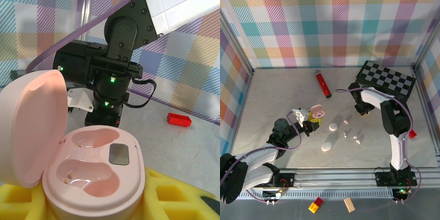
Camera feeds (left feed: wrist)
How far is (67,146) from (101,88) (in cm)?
22.3

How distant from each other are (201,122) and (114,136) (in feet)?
1.995

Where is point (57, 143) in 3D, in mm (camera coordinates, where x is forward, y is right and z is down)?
(93, -27, 18)

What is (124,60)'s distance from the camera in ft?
0.858

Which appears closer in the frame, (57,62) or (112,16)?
(112,16)

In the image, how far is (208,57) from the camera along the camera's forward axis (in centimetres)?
65.5

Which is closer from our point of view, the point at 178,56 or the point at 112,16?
the point at 112,16

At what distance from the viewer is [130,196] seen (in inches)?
2.34

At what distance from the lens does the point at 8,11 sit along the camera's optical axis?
516 mm

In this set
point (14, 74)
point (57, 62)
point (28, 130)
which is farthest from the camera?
point (14, 74)

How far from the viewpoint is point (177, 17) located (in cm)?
23.8

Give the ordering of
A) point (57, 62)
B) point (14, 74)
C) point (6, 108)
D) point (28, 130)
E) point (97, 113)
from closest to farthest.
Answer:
point (6, 108) → point (28, 130) → point (57, 62) → point (97, 113) → point (14, 74)

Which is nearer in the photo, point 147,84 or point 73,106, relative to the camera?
point 73,106

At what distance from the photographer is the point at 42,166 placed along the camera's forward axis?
0.072 meters

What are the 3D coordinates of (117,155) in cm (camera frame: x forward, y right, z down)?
(7.8, 0.3, 2.0)

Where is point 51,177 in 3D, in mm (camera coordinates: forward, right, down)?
(64, -21, 25)

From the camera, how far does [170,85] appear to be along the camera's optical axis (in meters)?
0.745

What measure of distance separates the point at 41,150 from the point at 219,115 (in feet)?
2.458

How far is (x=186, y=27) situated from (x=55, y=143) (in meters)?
0.709

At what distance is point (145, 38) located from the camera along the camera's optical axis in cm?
24.8

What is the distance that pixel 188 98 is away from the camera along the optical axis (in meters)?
0.725

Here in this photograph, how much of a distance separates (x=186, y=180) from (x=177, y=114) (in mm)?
243

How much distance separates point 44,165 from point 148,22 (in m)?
0.229
